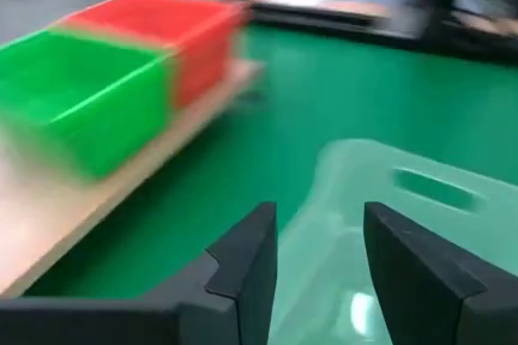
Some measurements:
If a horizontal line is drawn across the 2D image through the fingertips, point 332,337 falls below it.
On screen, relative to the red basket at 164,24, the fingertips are lower.
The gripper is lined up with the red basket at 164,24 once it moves 14.7 cm left and 4.3 cm up.
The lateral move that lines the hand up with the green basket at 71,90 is 21.8 cm left.
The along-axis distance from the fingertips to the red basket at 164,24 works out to 37.8 cm.
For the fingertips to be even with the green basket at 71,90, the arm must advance 28.2 cm.
